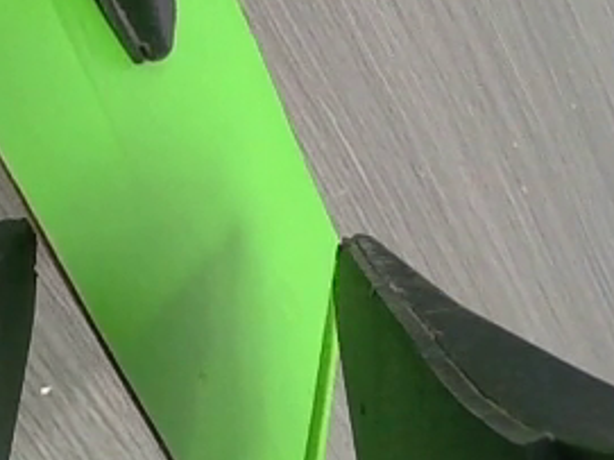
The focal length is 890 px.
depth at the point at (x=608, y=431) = 7.2 cm
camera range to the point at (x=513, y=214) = 42.9 cm
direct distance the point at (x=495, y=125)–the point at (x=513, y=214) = 4.2 cm
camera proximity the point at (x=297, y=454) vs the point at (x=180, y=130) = the point at (x=180, y=130)
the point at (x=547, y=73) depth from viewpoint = 45.2 cm
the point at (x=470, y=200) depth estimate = 40.7 cm
